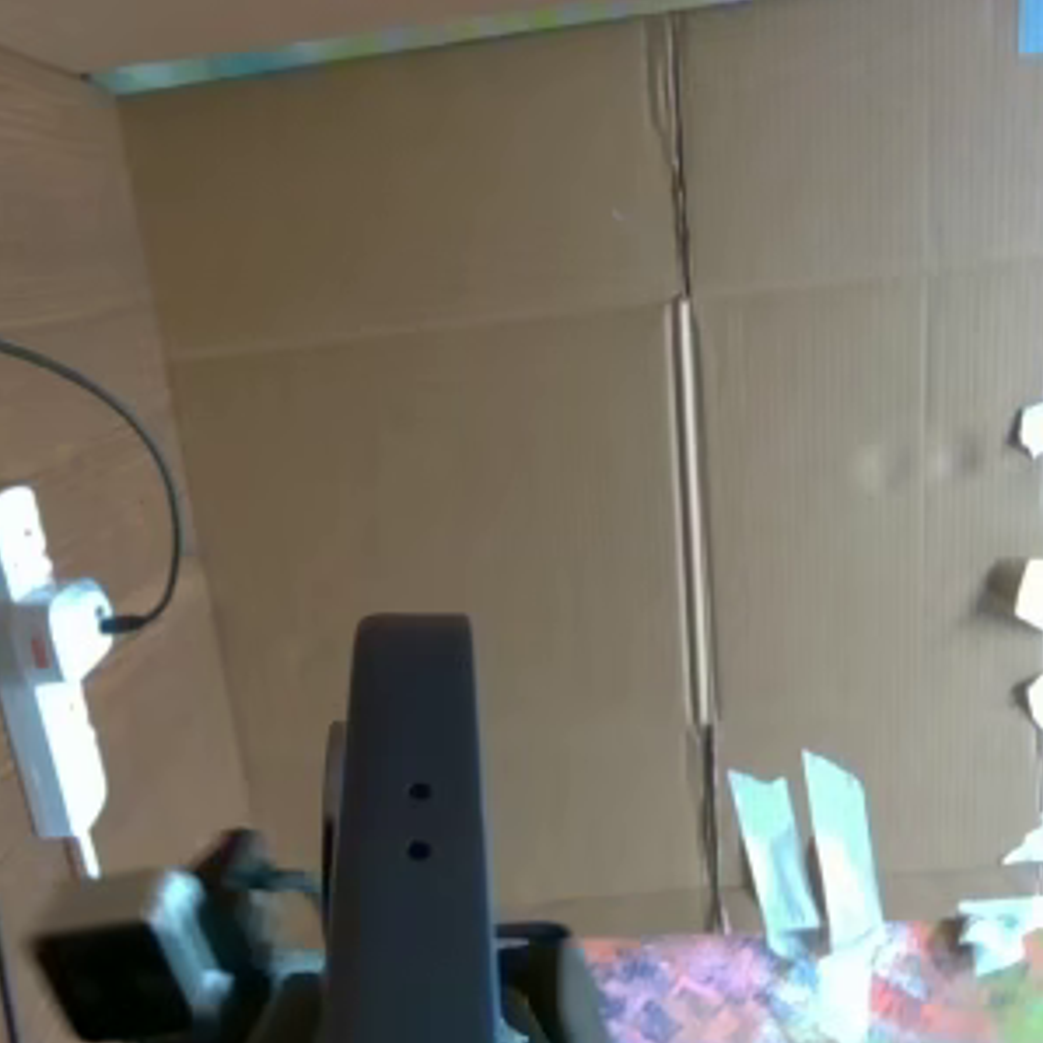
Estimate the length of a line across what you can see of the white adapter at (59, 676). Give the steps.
Physical size ≈ 20.4 cm
Opposite edges: (8, 488), (97, 812)
Apparent size = √((97 - 8)² + (812 - 488)²) = 336 px
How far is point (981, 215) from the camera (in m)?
0.885
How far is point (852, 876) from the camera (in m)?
1.089
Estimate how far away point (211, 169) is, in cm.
92.7
